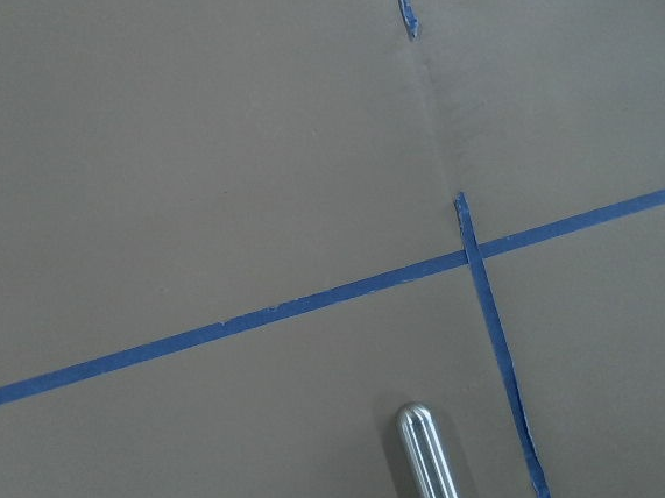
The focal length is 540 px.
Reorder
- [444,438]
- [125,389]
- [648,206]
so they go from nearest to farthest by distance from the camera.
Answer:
[125,389]
[444,438]
[648,206]

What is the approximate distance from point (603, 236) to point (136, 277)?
0.30 m

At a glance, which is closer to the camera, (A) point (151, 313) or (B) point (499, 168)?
(A) point (151, 313)

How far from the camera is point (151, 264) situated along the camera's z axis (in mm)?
328

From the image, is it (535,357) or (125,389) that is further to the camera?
(535,357)

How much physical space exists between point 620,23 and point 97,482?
45.1cm

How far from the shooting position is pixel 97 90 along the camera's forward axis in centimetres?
32.7

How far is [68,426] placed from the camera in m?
0.32

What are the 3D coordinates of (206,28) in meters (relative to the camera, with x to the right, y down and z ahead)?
(-0.078, -0.138, 0.336)

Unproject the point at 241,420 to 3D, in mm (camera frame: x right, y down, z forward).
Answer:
(-56, 105, 333)

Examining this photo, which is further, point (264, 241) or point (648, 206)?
point (648, 206)

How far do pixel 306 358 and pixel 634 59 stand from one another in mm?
302

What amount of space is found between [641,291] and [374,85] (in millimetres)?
227

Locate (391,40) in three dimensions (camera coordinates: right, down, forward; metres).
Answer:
(0.039, -0.136, 0.351)

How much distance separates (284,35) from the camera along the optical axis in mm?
342

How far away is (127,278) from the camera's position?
12.85 inches

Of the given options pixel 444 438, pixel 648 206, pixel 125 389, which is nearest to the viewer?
pixel 125 389

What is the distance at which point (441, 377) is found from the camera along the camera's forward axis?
13.74 inches

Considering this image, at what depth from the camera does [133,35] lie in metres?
0.33

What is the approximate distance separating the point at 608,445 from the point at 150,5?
410 millimetres

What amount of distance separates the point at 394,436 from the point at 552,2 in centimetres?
30.8

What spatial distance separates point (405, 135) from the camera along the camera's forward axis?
35.0 cm

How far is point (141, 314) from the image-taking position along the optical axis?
32.7cm
